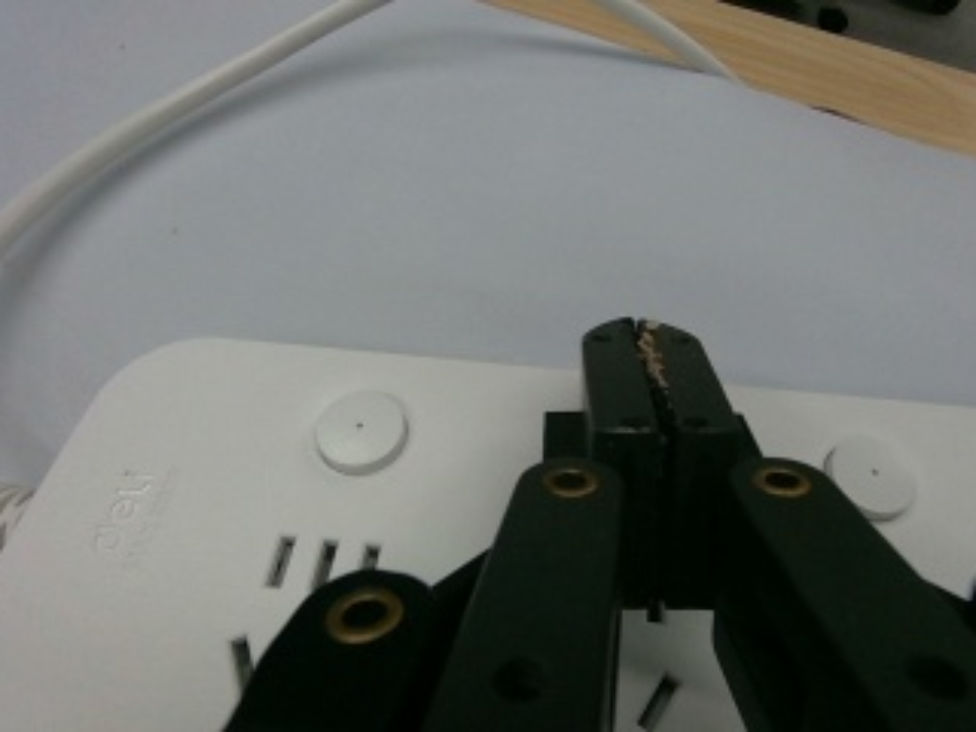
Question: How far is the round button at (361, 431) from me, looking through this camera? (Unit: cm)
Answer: Roughly 10.8 centimetres

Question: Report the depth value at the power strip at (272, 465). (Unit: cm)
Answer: Roughly 10.6 centimetres

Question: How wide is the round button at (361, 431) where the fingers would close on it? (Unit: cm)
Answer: Roughly 1.4 centimetres

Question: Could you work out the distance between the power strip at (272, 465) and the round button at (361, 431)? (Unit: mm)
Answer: Roughly 15 millimetres

